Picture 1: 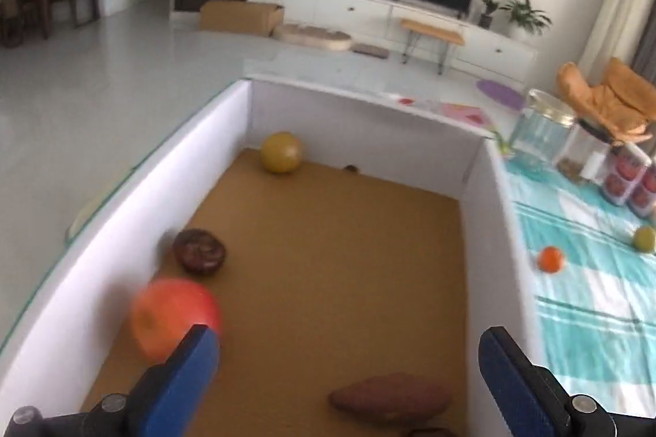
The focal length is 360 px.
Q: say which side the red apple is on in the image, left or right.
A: left
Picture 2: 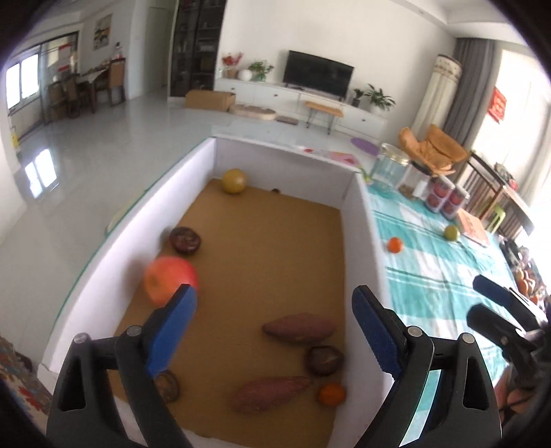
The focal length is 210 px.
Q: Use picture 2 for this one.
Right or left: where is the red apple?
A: left
